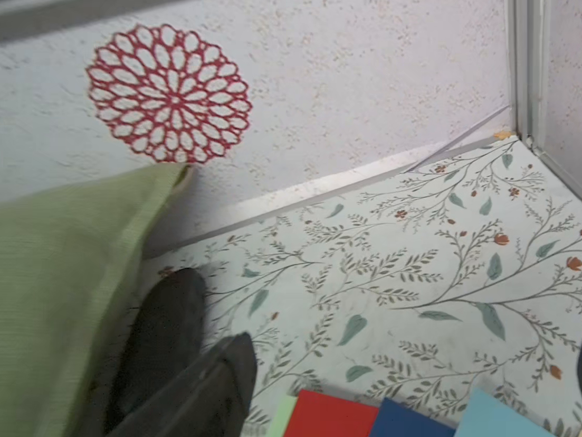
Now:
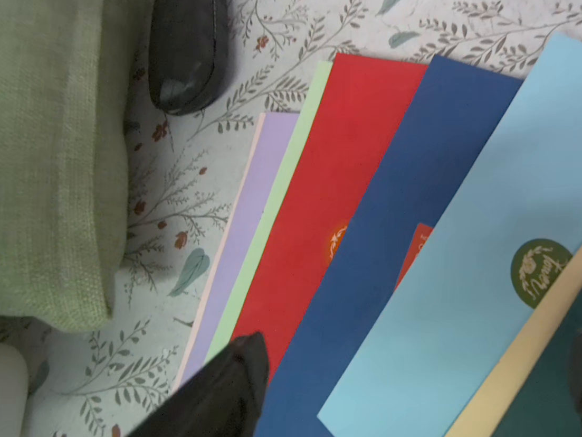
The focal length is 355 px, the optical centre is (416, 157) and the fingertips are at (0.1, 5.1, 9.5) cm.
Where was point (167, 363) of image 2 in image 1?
out of view
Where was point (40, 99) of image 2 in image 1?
out of view
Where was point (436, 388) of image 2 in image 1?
out of view
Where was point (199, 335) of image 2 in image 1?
out of view
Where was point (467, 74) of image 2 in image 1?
[411, 420]
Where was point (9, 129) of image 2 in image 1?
out of view
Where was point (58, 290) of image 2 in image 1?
out of view
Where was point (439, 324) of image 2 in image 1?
out of view
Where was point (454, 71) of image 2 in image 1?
[400, 416]
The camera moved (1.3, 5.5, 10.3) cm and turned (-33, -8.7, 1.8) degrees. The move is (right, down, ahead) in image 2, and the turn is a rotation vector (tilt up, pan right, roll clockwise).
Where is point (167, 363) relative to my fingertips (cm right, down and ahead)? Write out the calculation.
In image 1: out of view, so can't triangulate
Depth ≈ 21.4 cm
Right of the camera ≈ -15.1 cm
Down from the camera ≈ 11.6 cm
Offset = (right, down, depth) − fingertips = (-15.1, 11.6, 21.4) − (0.1, 5.1, 9.5) = (-15.2, 6.5, 11.9) cm
Between the fingers? no
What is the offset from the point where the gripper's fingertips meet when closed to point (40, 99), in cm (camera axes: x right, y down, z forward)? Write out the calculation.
In image 1: out of view, so can't triangulate
Depth ≈ 20.7 cm
Right of the camera ≈ -22.0 cm
Down from the camera ≈ -3.1 cm
Offset = (right, down, depth) − fingertips = (-22.0, -3.1, 20.7) − (0.1, 5.1, 9.5) = (-22.1, -8.2, 11.2) cm
Between the fingers? no
